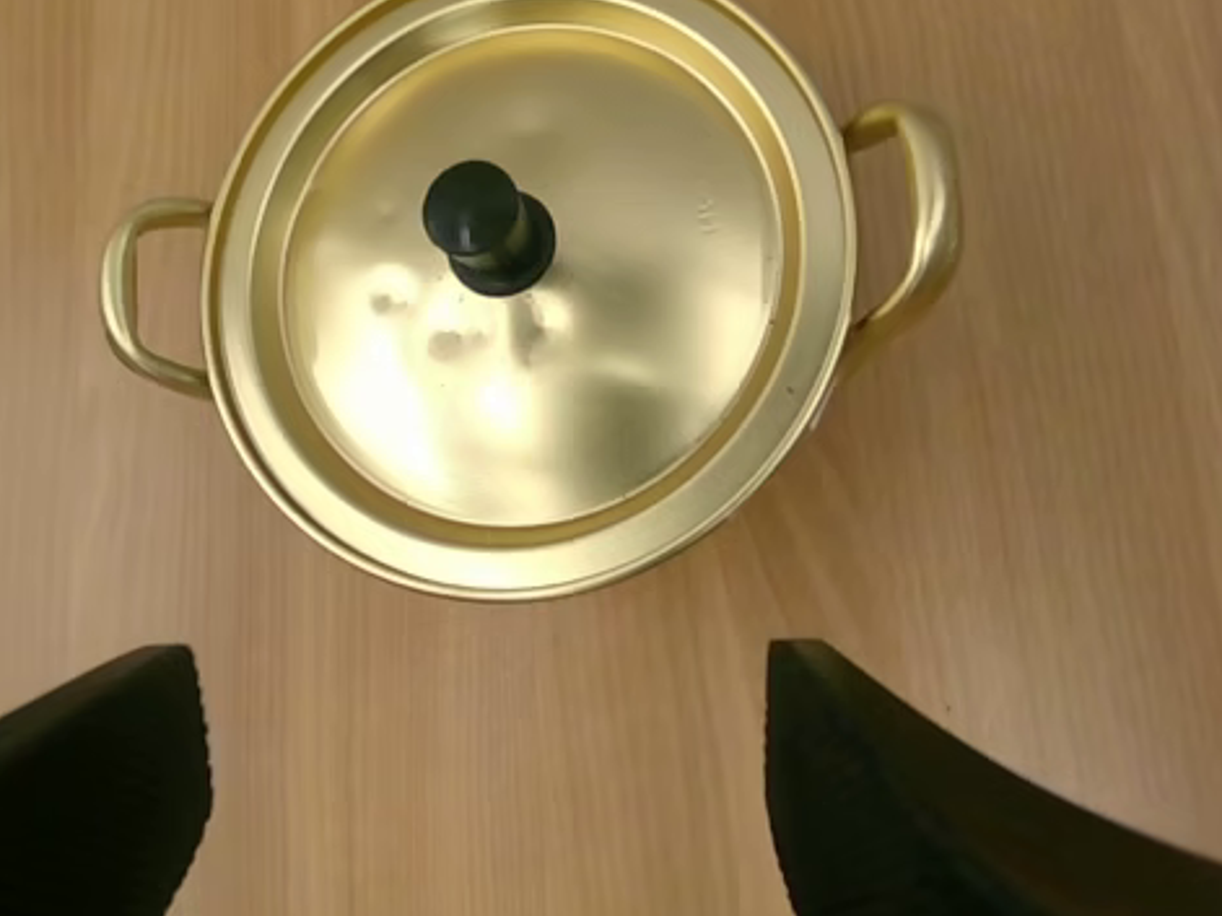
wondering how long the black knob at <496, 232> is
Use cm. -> 3 cm end to end.
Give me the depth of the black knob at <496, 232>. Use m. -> Depth: 0.23 m.
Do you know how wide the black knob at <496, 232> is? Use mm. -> I'd estimate 24 mm.
